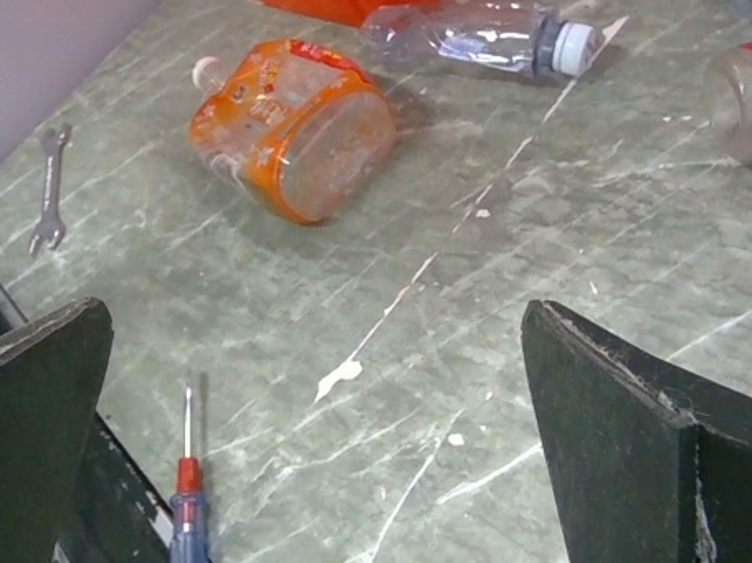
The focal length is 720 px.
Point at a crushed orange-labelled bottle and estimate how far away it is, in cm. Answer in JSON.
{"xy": [293, 132], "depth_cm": 45.5}
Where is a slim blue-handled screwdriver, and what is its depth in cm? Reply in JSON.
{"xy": [187, 504], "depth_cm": 39.8}
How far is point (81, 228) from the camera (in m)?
0.619
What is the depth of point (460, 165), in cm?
47.3
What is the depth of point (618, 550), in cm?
9.8
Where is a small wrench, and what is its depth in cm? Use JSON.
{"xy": [50, 228], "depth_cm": 63.8}
